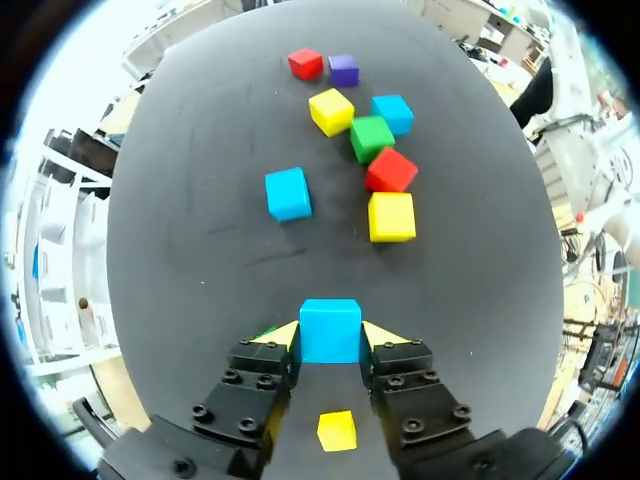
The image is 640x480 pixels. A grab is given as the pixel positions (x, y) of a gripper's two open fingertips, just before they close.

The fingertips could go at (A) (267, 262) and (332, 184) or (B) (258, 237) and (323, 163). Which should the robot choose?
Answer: B

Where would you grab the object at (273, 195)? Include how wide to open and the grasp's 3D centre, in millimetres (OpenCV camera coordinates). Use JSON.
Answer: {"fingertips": [[263, 206], [321, 192]], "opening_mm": 52, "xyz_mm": [-32, -39, 175]}

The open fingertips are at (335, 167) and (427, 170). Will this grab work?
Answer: Yes

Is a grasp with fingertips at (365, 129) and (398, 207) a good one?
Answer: No

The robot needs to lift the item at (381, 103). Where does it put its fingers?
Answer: [[342, 157], [419, 170]]

